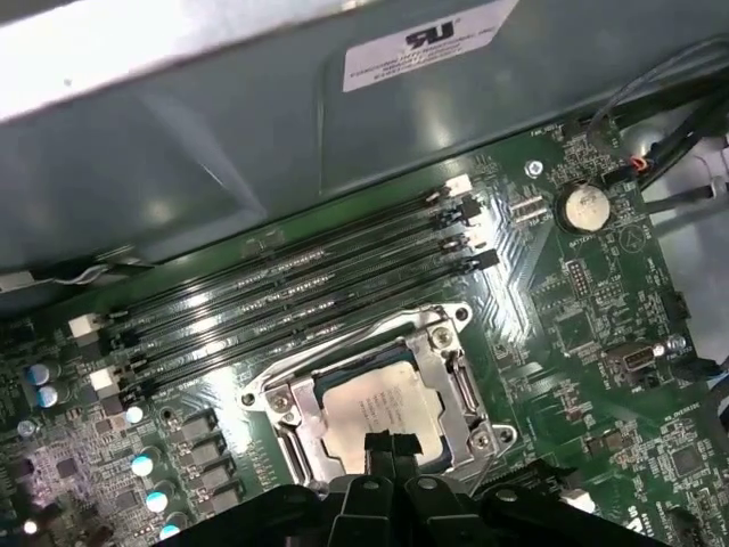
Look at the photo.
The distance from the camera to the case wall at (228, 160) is 9.8 cm.
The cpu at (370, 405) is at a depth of 18.2 cm.
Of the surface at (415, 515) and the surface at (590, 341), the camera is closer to the surface at (415, 515).
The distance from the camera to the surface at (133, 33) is 3.5 cm.
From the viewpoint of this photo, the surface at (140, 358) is 17.5 cm away.
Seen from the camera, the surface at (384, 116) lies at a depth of 11.0 cm.
